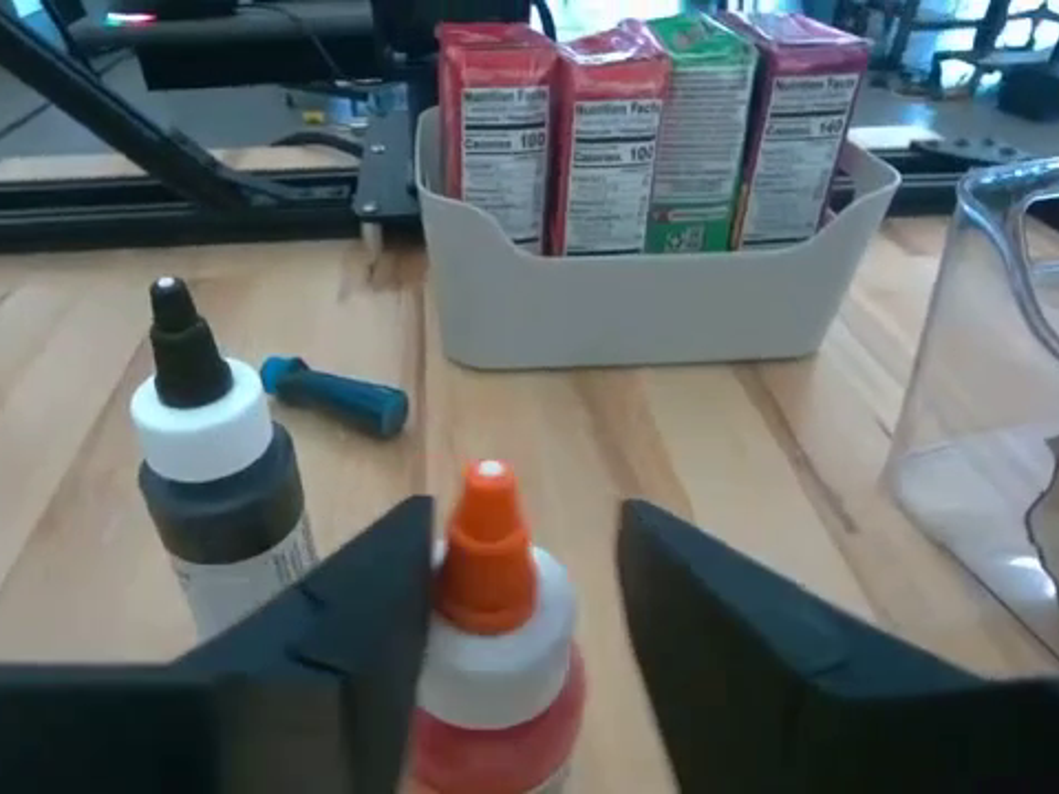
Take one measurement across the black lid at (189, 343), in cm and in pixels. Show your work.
True size ~ 2.5 cm
Endpoints: (184, 283), (196, 406)
Size in pixels = sqrt((196 - 184)**2 + (406 - 283)**2) = 124 px
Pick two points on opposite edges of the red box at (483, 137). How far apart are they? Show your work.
True size ~ 4.4 cm
Endpoints: (442, 137), (550, 137)
Size in pixels = 550 - 442 = 108 px
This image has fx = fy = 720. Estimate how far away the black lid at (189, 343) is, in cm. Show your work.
Distance = focal length * true size / size in pixels = 720 * 2.5 / 124 = 14.5 cm
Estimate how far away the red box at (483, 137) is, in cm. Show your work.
Distance = focal length * true size / size in pixels = 720 * 4.4 / 108 = 29.3 cm
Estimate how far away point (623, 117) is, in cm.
27.8
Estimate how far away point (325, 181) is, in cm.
45.8
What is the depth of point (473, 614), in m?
0.098
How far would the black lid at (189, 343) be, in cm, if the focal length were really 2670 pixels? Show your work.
Distance = focal length * true size / size in pixels = 2670 * 2.5 / 124 = 53.8 cm
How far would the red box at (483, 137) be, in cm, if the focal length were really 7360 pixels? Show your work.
Distance = focal length * true size / size in pixels = 7360 * 4.4 / 108 = 299.9 cm
